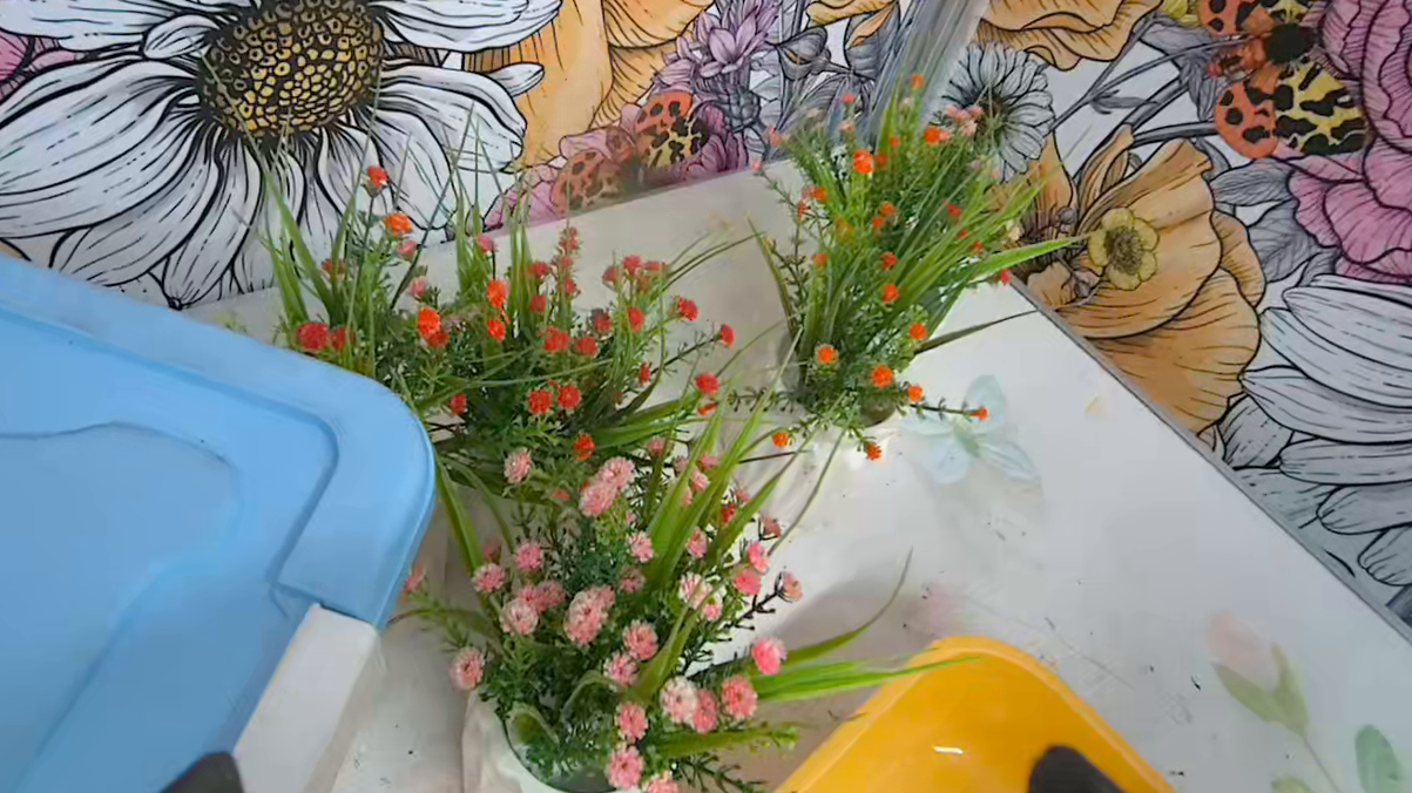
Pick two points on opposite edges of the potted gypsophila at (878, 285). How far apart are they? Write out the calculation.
Real size ≈ 20.7 cm
Edge pixels: (803, 419), (974, 115)
Apparent size = sqrt((974 - 803)^2 + (419 - 115)^2) = 349 px
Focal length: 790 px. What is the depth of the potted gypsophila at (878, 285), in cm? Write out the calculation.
Distance = focal length * real size / apparent size = 790 * 20.7 / 349 = 46.9 cm
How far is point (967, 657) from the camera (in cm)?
36.0
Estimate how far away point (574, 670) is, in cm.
25.3
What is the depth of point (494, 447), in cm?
32.1
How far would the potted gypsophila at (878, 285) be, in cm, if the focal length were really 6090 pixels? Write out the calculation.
Distance = focal length * real size / apparent size = 6090 * 20.7 / 349 = 361.2 cm
